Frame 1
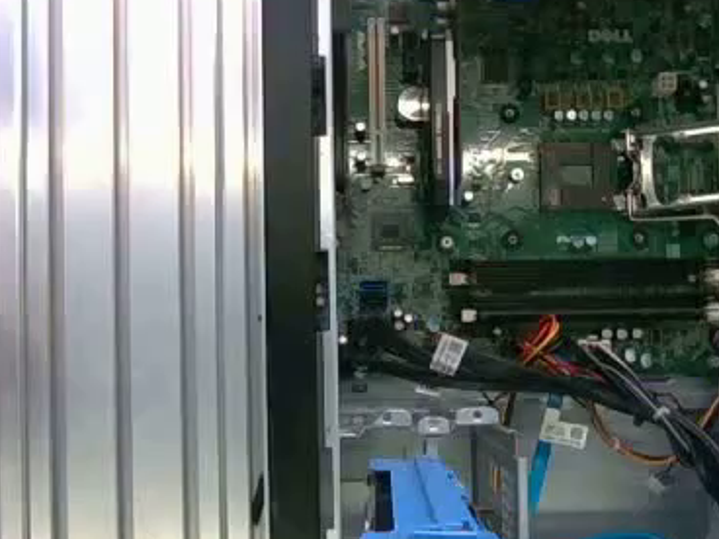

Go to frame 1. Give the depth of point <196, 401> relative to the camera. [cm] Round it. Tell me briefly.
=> About 46 centimetres from the camera.
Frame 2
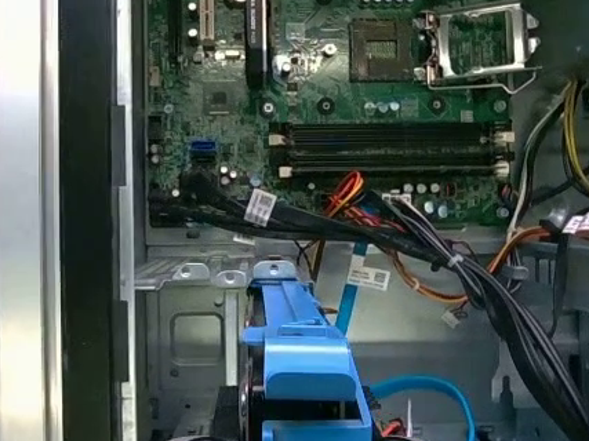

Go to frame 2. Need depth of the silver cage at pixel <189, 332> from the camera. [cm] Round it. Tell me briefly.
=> Somewhere near 37 centimetres.
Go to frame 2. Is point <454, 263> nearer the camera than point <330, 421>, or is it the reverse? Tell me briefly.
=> Looks like point <330, 421>.
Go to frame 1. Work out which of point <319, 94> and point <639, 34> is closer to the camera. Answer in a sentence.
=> It's point <319, 94>.
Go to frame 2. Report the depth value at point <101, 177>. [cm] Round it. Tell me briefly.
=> Roughly 20 centimetres.
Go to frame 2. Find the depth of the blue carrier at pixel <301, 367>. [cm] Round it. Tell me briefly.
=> 11 centimetres from the camera.
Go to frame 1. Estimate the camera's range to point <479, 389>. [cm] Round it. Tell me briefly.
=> 38 centimetres, roughly.
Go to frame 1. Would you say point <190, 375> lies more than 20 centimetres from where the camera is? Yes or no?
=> yes
